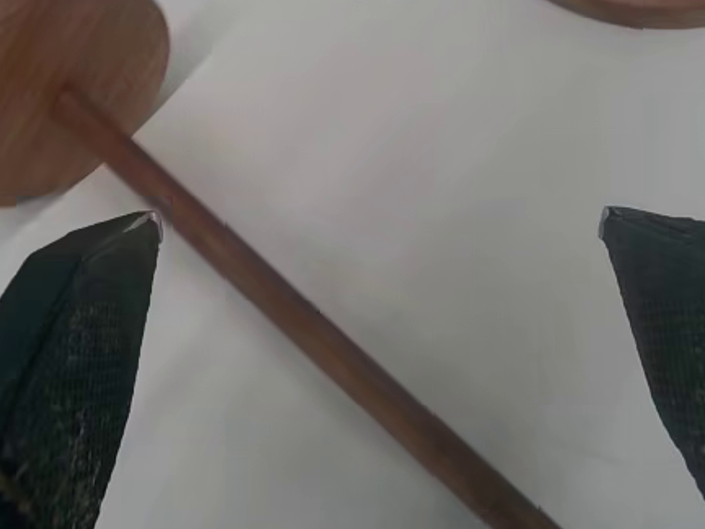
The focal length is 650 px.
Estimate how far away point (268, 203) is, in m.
0.233
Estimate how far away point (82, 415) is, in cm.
7.2
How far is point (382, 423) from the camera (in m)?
0.167
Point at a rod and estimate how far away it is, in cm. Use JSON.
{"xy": [433, 443], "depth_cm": 16.1}
